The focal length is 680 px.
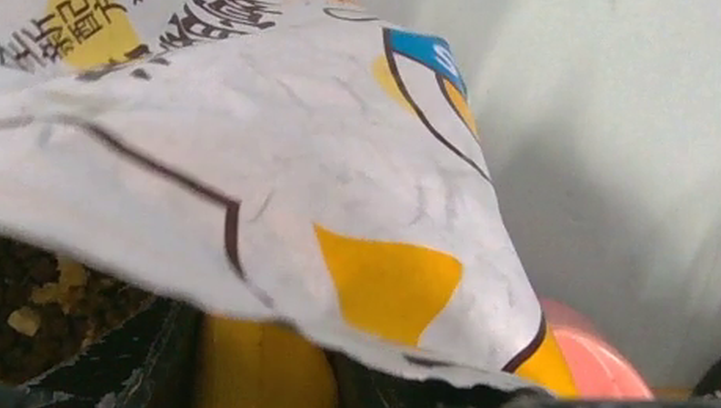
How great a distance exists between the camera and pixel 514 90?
0.329m

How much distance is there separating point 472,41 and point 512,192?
0.075m

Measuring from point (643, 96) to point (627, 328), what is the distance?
0.371 feet

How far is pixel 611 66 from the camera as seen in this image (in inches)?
12.74

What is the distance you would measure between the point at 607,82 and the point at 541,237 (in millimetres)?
78

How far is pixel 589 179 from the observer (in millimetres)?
336

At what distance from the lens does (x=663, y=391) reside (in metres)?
0.356

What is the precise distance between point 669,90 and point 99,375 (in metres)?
0.306

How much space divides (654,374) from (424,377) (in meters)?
0.310

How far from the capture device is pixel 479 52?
0.325 metres

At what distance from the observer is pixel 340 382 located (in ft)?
0.262

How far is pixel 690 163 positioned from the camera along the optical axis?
331 mm

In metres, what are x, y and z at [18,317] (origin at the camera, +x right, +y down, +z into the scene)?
(-0.111, 0.037, 0.206)

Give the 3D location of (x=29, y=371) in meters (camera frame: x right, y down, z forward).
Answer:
(-0.110, 0.056, 0.211)

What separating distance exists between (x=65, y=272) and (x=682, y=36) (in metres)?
0.278

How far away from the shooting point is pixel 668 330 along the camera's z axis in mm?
350

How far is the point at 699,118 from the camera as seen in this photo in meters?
0.326

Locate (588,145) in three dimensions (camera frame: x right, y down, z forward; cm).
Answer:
(10.4, -2.8, 33.2)
